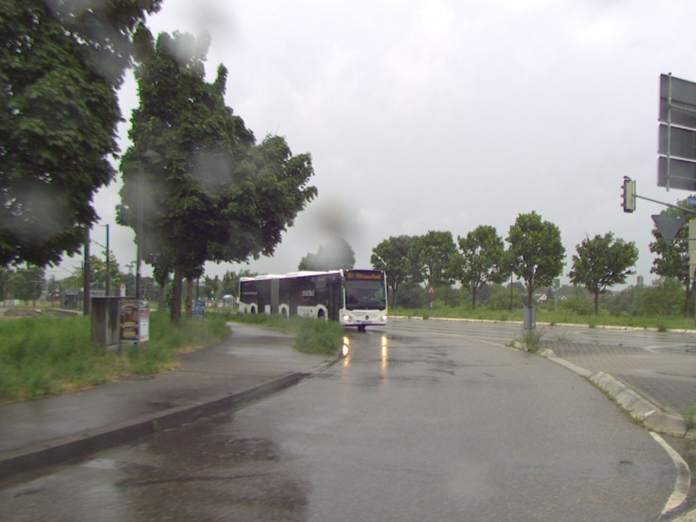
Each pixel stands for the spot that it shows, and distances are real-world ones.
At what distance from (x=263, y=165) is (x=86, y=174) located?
1140cm

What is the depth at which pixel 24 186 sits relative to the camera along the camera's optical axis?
10.2m

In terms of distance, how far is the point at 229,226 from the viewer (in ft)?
65.6

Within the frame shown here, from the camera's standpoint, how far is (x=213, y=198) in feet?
64.4

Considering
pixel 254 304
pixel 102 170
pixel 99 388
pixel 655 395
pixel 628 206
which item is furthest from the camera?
pixel 254 304

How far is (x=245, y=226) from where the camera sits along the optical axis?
19.7 metres

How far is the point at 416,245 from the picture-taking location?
78258 mm

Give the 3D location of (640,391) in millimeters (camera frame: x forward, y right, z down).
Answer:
(8915, 4157, 1787)

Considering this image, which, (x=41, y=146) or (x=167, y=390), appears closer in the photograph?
(x=167, y=390)

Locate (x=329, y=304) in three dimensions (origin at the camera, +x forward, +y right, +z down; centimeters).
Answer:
(3199, -92, 216)

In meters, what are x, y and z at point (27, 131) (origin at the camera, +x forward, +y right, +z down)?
(9.52, -4.70, -1.82)

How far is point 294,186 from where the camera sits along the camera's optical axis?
2146 centimetres

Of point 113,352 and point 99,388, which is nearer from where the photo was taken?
point 99,388

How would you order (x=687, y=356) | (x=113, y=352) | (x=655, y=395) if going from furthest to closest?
(x=687, y=356) > (x=113, y=352) > (x=655, y=395)

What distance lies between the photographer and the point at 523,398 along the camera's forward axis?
928cm

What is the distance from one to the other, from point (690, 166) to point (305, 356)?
10.6 metres

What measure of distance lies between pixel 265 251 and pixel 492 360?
9.16m

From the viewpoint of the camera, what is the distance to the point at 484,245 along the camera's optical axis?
68624mm

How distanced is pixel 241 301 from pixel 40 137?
36.5m

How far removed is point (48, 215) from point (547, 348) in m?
12.6

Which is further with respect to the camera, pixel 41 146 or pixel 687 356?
pixel 687 356

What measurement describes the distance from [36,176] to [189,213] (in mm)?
9099

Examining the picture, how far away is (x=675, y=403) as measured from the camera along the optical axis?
7955mm
